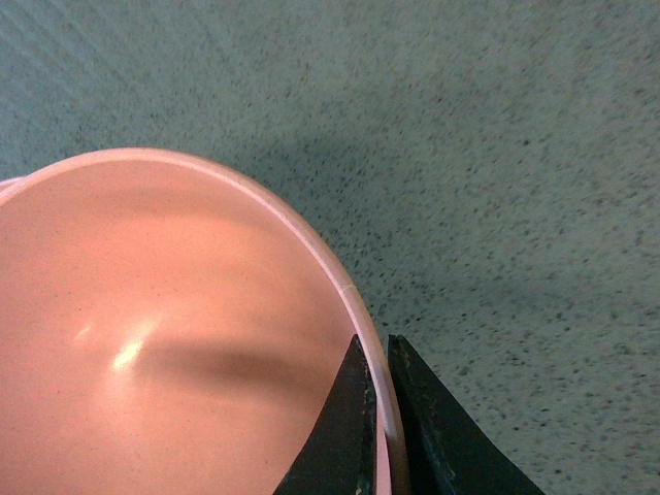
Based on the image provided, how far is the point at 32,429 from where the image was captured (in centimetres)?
13.5

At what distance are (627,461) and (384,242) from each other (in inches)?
5.45

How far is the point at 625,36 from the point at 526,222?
114 millimetres

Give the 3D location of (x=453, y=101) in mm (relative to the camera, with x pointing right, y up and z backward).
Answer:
(69, 85, -230)

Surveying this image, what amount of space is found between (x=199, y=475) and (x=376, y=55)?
241 millimetres

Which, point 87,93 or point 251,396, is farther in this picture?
point 87,93

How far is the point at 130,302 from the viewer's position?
0.144 meters

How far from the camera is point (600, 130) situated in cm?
20.2

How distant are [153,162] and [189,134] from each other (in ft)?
0.686

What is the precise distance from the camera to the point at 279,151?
0.255 metres

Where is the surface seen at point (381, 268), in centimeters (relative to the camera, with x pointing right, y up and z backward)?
(2.6, -0.8, -21.5)

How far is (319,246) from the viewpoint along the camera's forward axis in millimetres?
83

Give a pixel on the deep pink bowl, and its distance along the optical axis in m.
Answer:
[154,340], 0.146 m

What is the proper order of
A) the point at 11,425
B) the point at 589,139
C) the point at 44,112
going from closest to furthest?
the point at 11,425
the point at 589,139
the point at 44,112

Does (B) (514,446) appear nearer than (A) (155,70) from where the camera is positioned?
Yes

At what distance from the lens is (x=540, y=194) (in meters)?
0.202

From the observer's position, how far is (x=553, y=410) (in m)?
0.175

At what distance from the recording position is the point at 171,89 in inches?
11.78
